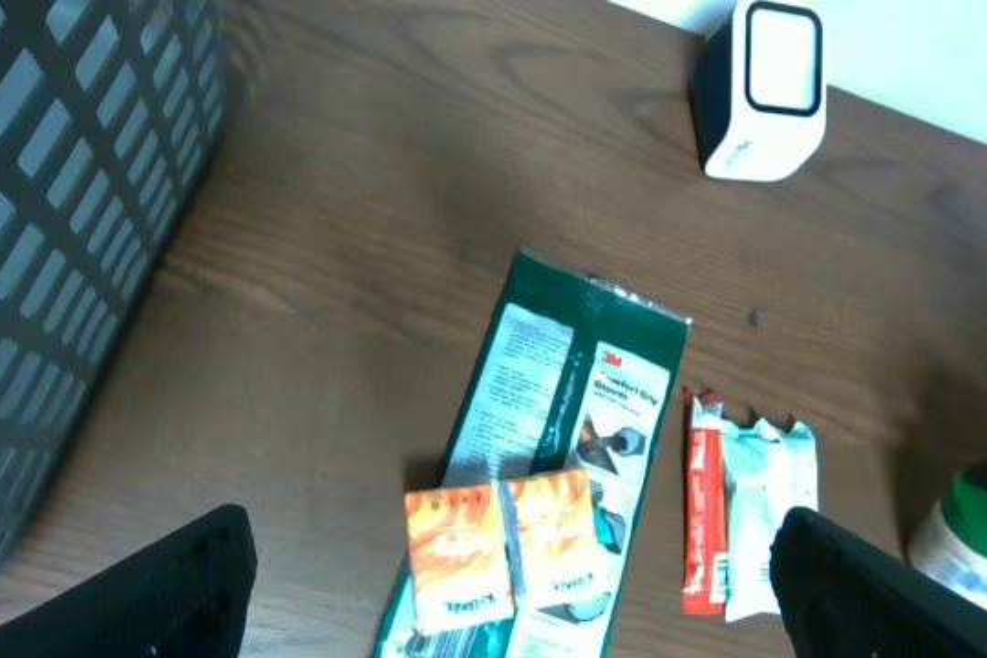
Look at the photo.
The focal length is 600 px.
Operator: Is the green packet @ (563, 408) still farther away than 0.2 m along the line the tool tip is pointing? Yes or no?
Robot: yes
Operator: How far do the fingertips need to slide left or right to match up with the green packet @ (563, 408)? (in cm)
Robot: 3.6 to the right
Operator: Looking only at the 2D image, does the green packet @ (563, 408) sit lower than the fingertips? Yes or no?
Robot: no
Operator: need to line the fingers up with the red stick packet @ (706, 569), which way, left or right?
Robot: right
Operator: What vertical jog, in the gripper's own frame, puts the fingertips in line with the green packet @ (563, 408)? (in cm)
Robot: 15.2 down
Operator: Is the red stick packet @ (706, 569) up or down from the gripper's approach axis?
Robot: down
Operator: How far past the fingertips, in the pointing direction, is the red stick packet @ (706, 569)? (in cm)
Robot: 21.4
